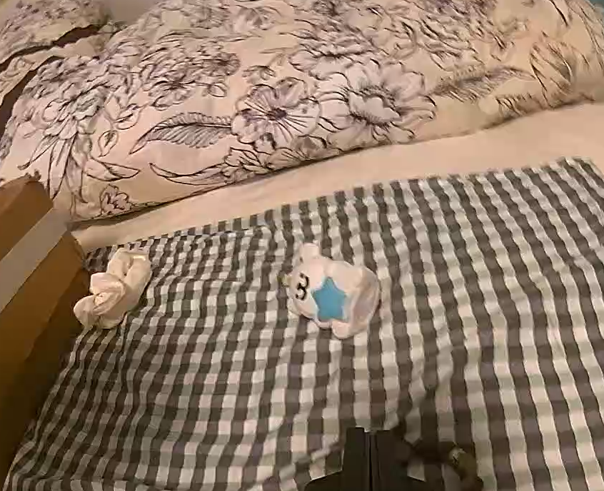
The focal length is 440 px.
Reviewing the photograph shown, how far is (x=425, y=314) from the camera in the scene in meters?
0.290

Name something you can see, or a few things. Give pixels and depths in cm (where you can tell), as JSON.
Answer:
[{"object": "dark bead bracelet", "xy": [468, 479]}, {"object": "checked cloth", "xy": [544, 347], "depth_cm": 23.4}, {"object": "cream scrunchie", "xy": [114, 289], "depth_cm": 37.0}, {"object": "blue star", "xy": [333, 292], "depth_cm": 28.5}]

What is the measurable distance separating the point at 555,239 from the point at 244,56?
0.432 m

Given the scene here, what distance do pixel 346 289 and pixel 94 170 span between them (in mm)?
413

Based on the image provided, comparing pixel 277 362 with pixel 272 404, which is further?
pixel 277 362

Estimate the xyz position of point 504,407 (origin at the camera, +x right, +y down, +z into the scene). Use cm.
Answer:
(11.1, 8.8, 21.3)

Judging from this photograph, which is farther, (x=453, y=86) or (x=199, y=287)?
(x=453, y=86)

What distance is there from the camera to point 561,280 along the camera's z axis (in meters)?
0.256

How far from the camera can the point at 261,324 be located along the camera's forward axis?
336 millimetres

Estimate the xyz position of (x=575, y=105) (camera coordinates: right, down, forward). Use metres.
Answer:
(0.369, -0.216, 0.515)

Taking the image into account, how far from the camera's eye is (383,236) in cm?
36.4

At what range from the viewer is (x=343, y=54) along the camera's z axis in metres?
0.503

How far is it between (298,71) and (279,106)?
0.053m

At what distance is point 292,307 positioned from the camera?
0.336 m

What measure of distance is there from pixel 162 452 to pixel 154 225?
32.9 cm

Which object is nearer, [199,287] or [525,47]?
[199,287]

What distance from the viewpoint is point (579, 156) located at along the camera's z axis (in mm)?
400

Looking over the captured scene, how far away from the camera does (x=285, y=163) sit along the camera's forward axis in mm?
524
